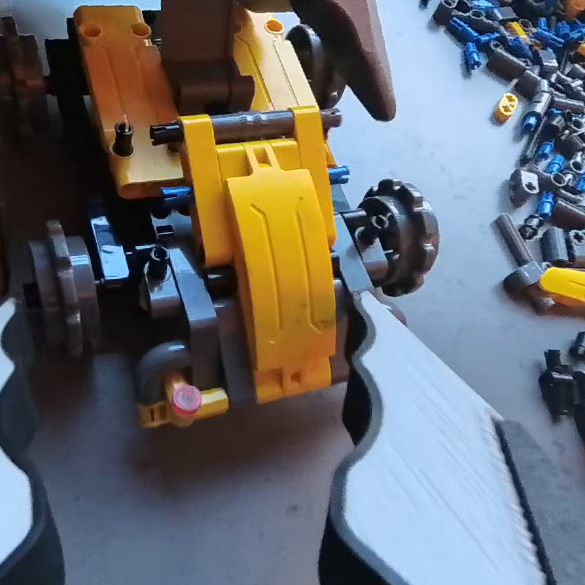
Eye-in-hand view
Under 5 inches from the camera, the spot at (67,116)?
no
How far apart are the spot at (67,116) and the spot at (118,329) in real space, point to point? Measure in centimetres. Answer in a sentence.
The Euclidean distance from the spot at (67,116) to the spot at (118,329) measures 7.3 centimetres.
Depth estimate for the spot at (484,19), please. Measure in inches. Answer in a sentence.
Along the camera's viewing axis, the spot at (484,19) is 11.8 inches out.
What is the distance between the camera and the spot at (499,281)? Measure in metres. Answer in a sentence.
Relative to the camera, the spot at (499,281) sits at a depth of 0.232 metres.
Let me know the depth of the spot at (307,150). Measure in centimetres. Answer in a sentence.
Along the camera's viewing axis, the spot at (307,150) is 15.2 centimetres out.
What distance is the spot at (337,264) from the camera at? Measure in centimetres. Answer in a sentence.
The spot at (337,264) appears at a camera distance of 15.8 centimetres.
